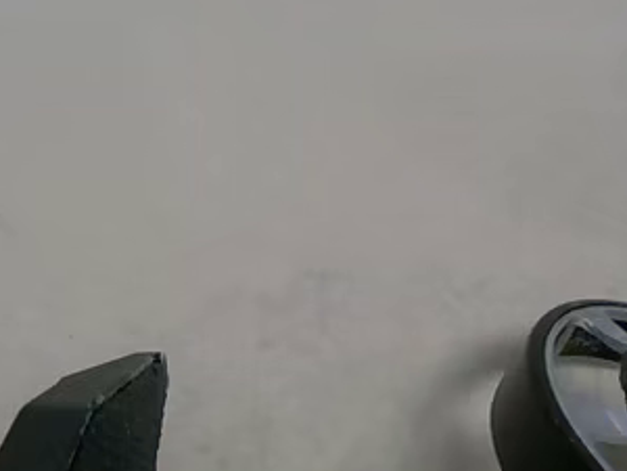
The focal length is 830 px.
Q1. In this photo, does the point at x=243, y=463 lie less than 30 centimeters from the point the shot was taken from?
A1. Yep

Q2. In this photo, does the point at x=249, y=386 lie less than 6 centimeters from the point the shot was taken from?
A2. Nope

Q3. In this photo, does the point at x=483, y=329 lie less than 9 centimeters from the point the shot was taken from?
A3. Nope

